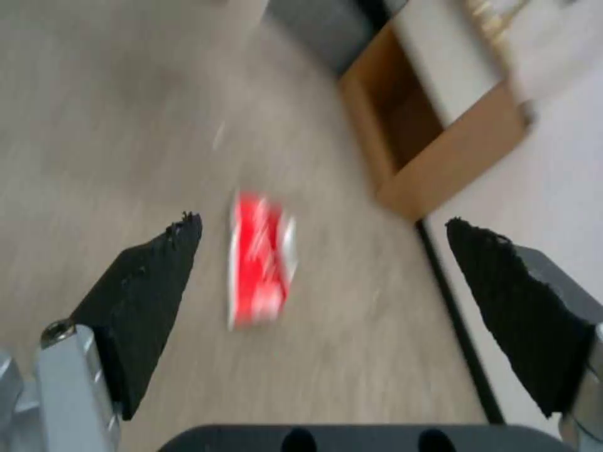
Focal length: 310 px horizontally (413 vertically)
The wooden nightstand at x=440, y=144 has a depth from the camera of 0.896 metres.
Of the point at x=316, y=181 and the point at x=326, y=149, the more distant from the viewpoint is the point at x=326, y=149.
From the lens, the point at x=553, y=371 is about 0.081 metres away.
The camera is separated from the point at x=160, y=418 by 0.326 metres.
